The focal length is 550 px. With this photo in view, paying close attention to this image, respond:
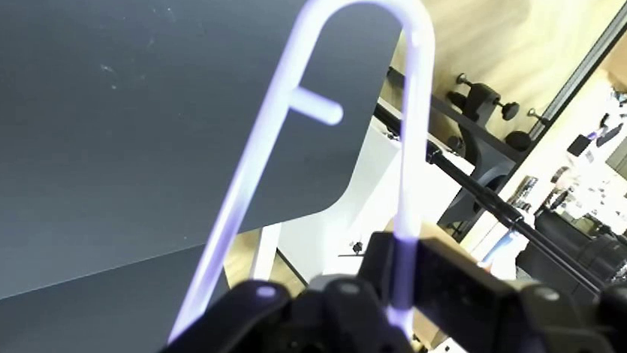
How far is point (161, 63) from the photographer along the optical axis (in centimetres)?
61.8

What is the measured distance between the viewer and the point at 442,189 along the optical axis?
5.077ft

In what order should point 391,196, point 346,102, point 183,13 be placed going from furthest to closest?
point 391,196 > point 346,102 > point 183,13

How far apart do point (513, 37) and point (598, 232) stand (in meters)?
0.966

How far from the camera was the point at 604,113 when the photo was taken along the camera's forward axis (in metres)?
1.617

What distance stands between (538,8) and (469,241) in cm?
125.6

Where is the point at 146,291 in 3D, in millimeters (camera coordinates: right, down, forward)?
(-306, 211, 992)

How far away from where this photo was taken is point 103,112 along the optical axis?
0.608m

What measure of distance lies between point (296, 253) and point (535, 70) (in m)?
1.702

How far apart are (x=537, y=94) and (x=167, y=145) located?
8.136 ft

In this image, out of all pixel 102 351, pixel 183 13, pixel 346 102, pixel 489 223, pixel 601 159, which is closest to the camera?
pixel 183 13

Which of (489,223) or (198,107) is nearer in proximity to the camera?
(198,107)

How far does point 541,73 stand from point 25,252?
254.3cm

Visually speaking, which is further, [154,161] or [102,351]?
[102,351]

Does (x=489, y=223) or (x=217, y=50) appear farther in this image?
(x=489, y=223)

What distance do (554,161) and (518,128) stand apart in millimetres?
1267

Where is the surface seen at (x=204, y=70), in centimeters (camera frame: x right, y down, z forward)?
(-12.9, -12.4, 65.7)

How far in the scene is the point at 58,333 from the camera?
34.49 inches

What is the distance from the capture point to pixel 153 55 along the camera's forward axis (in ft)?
1.995

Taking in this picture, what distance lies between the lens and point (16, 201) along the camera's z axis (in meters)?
0.605

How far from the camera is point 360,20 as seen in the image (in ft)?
2.495

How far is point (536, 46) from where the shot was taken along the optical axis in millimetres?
2515

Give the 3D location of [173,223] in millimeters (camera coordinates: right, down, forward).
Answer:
(-194, 66, 760)
